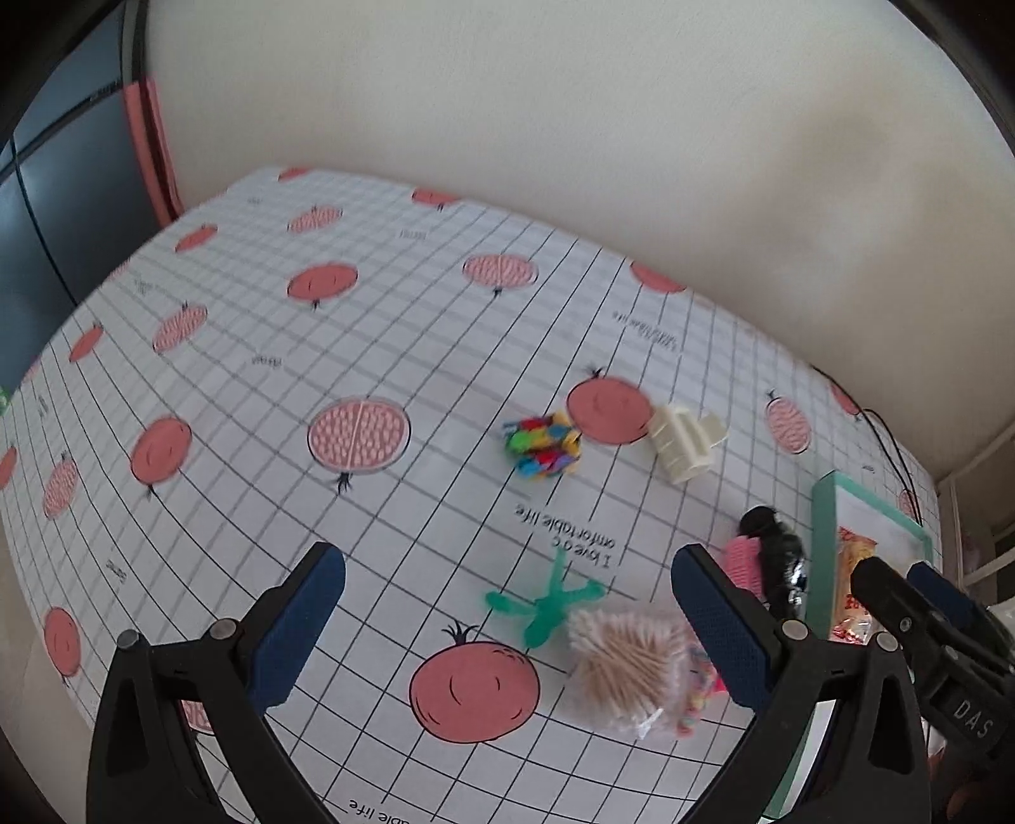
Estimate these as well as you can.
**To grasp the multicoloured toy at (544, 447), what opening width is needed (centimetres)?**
roughly 4.2 cm

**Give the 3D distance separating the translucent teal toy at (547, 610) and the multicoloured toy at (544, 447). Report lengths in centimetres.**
roughly 9.6 cm

